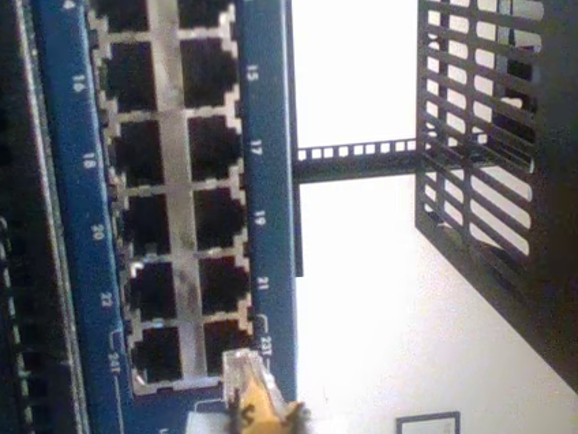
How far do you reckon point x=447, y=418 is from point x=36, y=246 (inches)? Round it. 186 in
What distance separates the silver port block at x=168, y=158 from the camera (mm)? 160 mm
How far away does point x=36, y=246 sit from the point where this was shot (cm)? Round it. 15 cm
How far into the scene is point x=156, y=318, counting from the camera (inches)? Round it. 7 in
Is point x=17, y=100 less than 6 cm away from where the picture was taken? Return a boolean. False
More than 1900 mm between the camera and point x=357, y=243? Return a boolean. True
